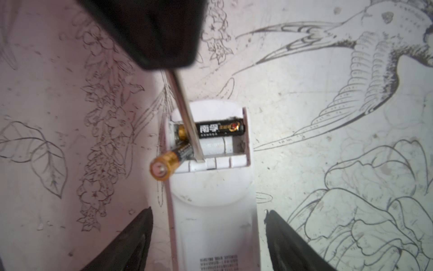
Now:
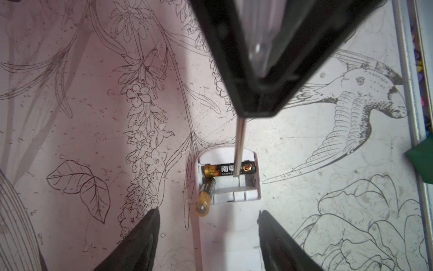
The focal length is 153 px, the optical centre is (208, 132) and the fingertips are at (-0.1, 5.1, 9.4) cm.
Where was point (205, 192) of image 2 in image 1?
[173, 152]
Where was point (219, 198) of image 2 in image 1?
[197, 165]
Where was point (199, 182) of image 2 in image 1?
[169, 144]
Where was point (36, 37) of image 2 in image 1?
out of view
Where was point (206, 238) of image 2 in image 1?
[180, 215]
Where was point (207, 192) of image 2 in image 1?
[175, 153]
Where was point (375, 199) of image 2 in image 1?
[398, 170]
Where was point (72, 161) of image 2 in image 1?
[20, 123]
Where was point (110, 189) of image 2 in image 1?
[67, 157]
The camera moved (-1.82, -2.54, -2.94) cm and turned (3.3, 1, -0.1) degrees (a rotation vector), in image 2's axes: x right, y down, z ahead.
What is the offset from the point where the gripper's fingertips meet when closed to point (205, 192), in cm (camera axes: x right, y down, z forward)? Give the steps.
Same point in image 1: (173, 152)
Lens distortion: small
Without the rotation = (173, 152) rotated by (-3.3, -1, 0.1) degrees = (170, 161)
Parallax in x = 170 − 205 = -35 px
Pixels from centre = 170 − 208 = -38 px
Depth = (focal length × move right − pixels from centre × move ahead) / parallax = (153 × (-1.82) − (-38) × (-2.94)) / (-35) = (-278.46 − 111.72) / (-35) = -390.18 / (-35) = 11.1 cm
Right of the camera ≈ -0.2 cm
Down from the camera ≈ 4.1 cm
From the fingertips = (right, down, depth) − fingertips = (-0.2, 4.1, 11.1) − (-0.1, 5.1, 9.4) = (-0.1, -1.0, 1.7) cm
Between the fingers? no
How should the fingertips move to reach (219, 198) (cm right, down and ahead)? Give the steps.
Same point in image 1: (197, 165)
Lens distortion: small
Without the rotation = (197, 165) rotated by (-3.3, -1, 0.1) degrees = (194, 174)
Parallax in x = 194 − 219 = -25 px
Pixels from centre = 194 − 208 = -14 px
Depth = (focal length × move right − pixels from centre × move ahead) / parallax = (153 × (-1.82) − (-14) × (-2.94)) / (-25) = (-278.46 − 41.16) / (-25) = -319.62 / (-25) = 12.8 cm
Right of the camera ≈ 1.0 cm
Down from the camera ≈ 5.2 cm
From the fingertips = (right, down, depth) − fingertips = (1.0, 5.2, 12.8) − (-0.1, 5.1, 9.4) = (1.1, 0.1, 3.4) cm
Between the fingers? no
